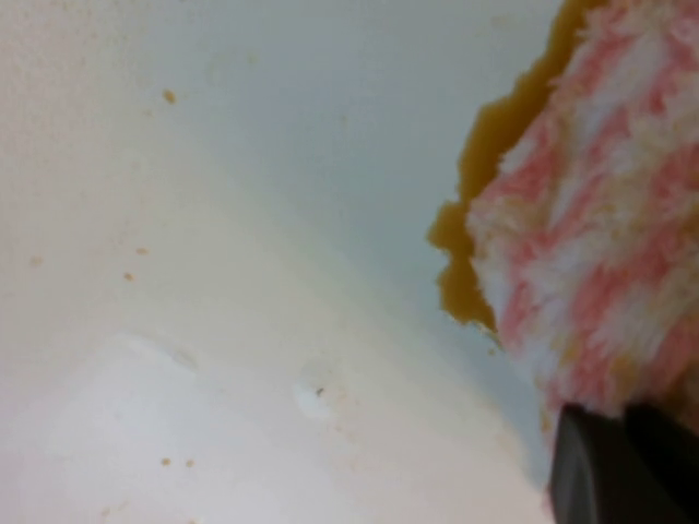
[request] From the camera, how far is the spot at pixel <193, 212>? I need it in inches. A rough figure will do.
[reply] 6
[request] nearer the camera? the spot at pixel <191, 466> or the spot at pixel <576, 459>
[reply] spot at pixel <576, 459>
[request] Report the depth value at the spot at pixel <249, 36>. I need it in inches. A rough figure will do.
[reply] 6
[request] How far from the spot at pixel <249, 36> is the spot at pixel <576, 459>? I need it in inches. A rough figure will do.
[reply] 4
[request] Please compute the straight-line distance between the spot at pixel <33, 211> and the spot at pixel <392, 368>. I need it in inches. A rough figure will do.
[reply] 4
